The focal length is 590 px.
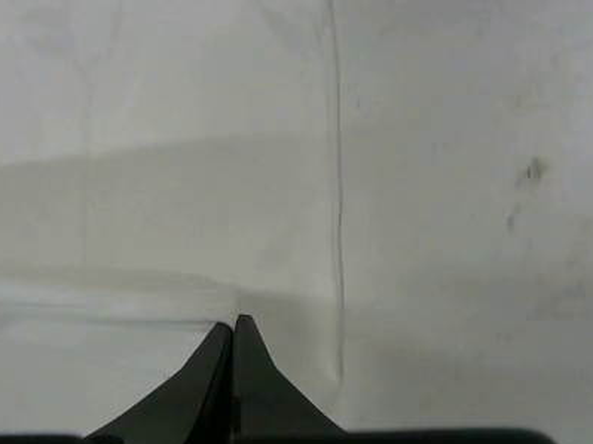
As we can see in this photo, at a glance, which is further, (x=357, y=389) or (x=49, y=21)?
(x=49, y=21)

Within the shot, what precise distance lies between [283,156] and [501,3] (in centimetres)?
10.0

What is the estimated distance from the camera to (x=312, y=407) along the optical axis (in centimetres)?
8.9

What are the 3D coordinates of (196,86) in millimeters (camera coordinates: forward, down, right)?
(277, -64, -47)

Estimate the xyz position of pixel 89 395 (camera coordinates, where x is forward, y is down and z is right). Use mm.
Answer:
(328, 101, -121)

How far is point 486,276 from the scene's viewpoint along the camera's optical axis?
0.212 meters

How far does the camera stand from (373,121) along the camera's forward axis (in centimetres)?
23.2

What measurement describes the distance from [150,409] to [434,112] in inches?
6.56

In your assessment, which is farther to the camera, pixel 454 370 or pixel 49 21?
pixel 49 21

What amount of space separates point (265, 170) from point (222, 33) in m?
0.067

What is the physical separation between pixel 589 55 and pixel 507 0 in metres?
0.033

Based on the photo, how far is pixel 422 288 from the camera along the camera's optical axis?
224 millimetres

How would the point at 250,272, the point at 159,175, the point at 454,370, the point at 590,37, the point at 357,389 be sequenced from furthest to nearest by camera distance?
the point at 159,175 → the point at 250,272 → the point at 357,389 → the point at 454,370 → the point at 590,37

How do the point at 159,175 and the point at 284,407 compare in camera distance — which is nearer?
the point at 284,407

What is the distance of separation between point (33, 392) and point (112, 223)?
13.6cm

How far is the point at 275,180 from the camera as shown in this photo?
0.843 feet

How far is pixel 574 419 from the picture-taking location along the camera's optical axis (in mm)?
199

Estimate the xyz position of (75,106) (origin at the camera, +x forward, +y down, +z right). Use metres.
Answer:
(0.324, -0.065, -0.125)

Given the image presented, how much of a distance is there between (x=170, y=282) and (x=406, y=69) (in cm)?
15.2

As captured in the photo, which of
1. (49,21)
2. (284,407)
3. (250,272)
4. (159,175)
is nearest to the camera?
(284,407)

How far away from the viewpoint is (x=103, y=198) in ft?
1.031

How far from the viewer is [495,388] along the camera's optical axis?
0.696 ft

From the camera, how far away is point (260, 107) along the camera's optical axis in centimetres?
25.9
